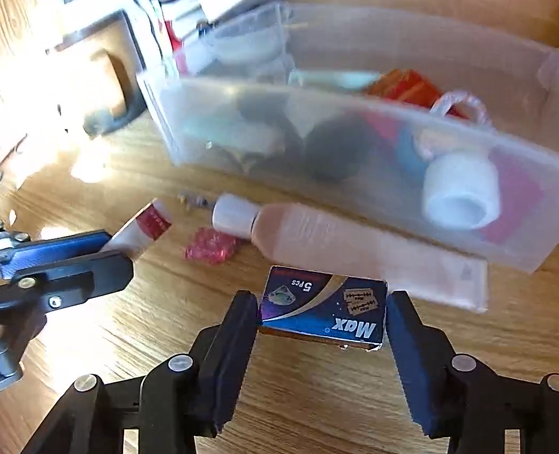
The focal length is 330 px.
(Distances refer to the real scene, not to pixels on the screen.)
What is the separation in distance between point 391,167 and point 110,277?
0.132m

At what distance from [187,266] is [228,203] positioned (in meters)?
0.042

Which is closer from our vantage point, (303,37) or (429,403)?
(429,403)

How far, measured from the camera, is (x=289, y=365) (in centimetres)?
13.5

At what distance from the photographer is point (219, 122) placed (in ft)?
0.603

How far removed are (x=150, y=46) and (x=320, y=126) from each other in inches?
10.72

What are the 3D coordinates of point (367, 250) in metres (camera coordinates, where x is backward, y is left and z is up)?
(-0.155, -0.042, -0.012)

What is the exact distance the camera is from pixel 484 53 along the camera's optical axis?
191 mm

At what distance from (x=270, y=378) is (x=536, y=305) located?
0.436 feet

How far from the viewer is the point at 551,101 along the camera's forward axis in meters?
0.176

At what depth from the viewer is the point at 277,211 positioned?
17.2cm

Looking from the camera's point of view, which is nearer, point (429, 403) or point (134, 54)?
point (429, 403)

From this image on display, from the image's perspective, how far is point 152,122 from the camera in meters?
0.303

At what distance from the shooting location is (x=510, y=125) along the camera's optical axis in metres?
0.210

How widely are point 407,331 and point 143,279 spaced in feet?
0.487

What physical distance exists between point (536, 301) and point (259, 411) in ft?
0.465

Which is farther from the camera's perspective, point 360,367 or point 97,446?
point 360,367

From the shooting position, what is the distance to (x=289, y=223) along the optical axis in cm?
16.7

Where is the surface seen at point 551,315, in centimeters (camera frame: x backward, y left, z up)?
(-11.8, -13.2, -4.5)

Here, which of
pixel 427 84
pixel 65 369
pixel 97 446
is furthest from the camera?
pixel 427 84

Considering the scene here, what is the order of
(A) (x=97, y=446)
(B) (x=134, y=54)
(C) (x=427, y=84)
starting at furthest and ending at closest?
(B) (x=134, y=54)
(C) (x=427, y=84)
(A) (x=97, y=446)

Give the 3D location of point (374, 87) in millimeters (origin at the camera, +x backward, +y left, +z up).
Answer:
(-204, -63, 95)

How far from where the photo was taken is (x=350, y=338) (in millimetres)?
109
